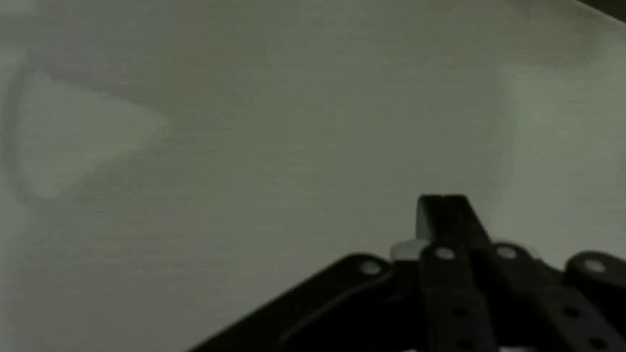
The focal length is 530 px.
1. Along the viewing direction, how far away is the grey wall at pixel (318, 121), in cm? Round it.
31 cm
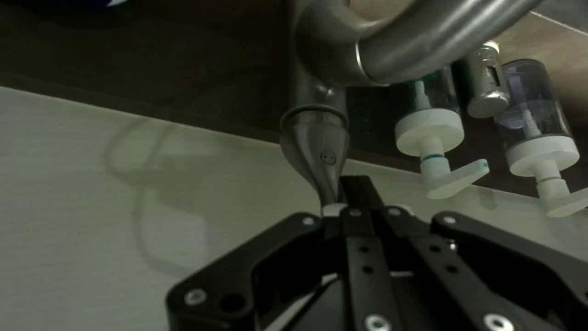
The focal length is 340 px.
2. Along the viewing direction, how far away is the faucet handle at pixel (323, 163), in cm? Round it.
21 cm
